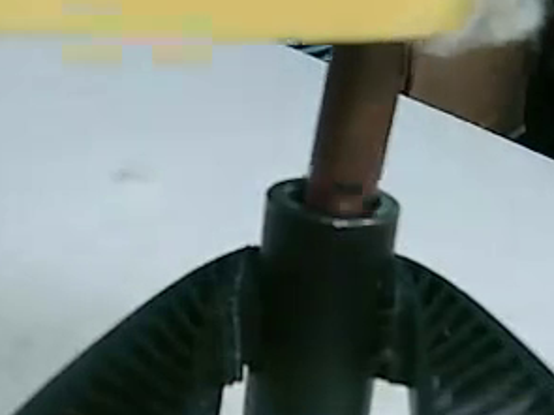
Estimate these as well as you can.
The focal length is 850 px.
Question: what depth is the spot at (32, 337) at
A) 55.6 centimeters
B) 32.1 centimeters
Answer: B) 32.1 centimeters

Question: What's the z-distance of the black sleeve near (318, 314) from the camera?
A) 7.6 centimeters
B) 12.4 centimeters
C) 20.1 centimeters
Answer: B) 12.4 centimeters

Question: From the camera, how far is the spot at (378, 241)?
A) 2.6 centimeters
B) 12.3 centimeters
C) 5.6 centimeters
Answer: B) 12.3 centimeters

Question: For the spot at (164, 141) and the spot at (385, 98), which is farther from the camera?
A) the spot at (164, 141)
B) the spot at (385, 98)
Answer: A) the spot at (164, 141)

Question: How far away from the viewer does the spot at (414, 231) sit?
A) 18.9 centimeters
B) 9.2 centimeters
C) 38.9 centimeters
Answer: C) 38.9 centimeters

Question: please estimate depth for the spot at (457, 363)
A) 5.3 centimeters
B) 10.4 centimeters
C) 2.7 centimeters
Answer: B) 10.4 centimeters

